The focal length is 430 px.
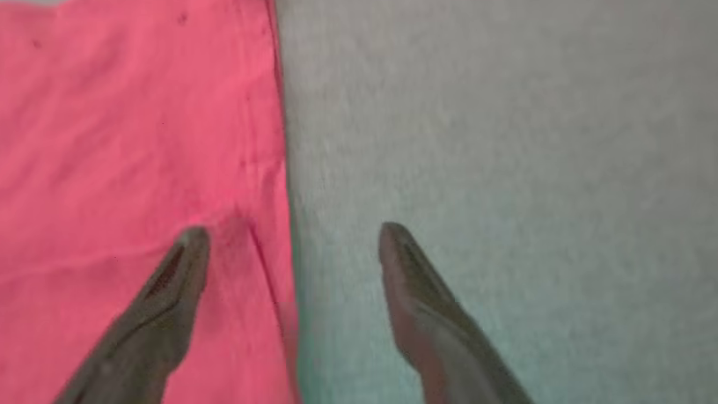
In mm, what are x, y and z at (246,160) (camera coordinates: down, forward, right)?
(-17, 170, -45)

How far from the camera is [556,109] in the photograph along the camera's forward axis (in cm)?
17.8

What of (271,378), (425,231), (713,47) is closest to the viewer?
(271,378)

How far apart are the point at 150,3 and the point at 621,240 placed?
22.4 centimetres

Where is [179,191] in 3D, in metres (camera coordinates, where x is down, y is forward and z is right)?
(-0.004, 0.167, -0.073)

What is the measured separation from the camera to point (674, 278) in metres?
0.160

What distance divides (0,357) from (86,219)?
61 mm

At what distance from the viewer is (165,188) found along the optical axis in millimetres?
167

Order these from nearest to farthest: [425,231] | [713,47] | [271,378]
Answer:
[271,378] < [425,231] < [713,47]

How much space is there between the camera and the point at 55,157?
171 mm

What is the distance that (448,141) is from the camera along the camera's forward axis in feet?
0.576

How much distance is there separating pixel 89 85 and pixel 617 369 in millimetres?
233

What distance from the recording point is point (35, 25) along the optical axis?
0.197 meters

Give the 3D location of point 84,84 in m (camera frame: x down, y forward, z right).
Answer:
(-0.054, 0.181, -0.125)

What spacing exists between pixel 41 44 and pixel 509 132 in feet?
0.719

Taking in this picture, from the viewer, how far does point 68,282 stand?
0.498 feet

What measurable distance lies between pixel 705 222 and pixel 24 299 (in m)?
0.251

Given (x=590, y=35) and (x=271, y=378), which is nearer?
(x=271, y=378)

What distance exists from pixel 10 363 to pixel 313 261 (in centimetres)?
12.2

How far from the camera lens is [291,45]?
0.635 feet

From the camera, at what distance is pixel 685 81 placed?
0.181 m

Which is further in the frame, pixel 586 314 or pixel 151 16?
pixel 151 16
